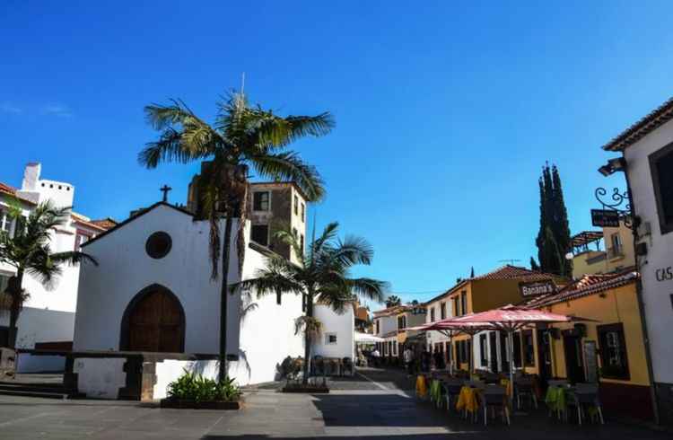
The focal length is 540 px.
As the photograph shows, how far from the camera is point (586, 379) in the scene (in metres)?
15.7

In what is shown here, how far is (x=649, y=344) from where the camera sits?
1177 cm

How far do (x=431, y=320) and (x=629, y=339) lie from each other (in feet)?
98.0

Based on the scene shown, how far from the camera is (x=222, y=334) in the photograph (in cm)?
1462

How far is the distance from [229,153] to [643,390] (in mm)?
11833

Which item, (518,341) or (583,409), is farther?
(518,341)

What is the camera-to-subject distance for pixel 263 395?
1758 centimetres

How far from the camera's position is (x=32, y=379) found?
1919cm

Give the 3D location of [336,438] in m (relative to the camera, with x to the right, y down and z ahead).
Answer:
(-0.01, 3.98, 9.84)

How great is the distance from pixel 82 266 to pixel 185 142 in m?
11.6

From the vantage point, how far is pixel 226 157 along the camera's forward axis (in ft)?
48.8

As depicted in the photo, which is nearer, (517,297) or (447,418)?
(447,418)

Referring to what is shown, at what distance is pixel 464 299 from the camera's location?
105 ft

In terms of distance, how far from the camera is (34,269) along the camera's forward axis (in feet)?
69.5

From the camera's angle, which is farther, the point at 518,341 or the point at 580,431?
the point at 518,341

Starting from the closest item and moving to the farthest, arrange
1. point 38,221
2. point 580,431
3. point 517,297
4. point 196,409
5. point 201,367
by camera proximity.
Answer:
1. point 580,431
2. point 196,409
3. point 201,367
4. point 38,221
5. point 517,297

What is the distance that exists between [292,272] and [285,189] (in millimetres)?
22883

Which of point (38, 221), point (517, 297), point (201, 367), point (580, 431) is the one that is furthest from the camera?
point (517, 297)

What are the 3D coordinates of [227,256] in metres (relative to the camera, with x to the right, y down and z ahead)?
(-2.92, 0.97, 14.48)

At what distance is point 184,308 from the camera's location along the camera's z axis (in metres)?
21.2

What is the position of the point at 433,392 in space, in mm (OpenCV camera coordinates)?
(2916, 5173, 16172)

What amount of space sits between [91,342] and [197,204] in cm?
894

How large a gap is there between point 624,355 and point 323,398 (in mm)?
8822
